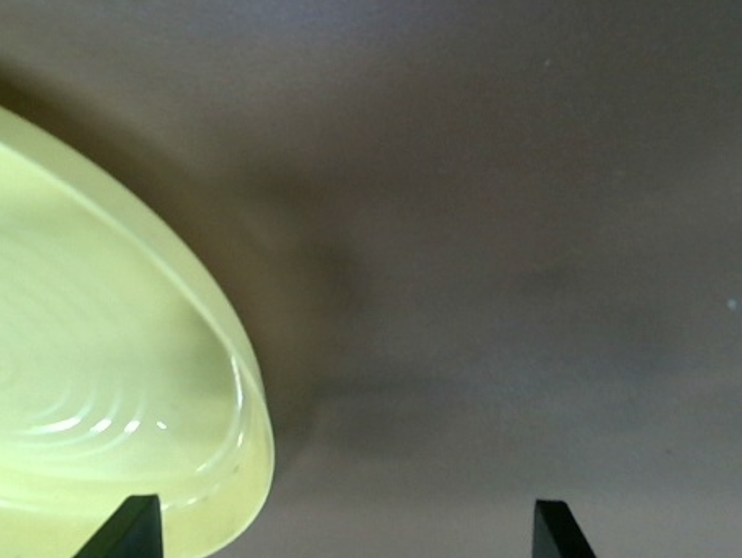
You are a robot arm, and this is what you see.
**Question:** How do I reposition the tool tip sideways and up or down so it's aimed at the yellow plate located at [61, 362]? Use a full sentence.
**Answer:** For the TCP to aim directly at the yellow plate, the required in-plane correction is 80 mm to the left and 37 mm up.

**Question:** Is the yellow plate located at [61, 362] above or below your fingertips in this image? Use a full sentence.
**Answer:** In the image, the yellow plate located at [61, 362] is above the fingertips.

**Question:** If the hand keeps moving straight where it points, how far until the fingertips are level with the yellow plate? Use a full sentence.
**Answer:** The yellow plate lies ahead of the gripper tips, along the gripper axis, by 14 mm.

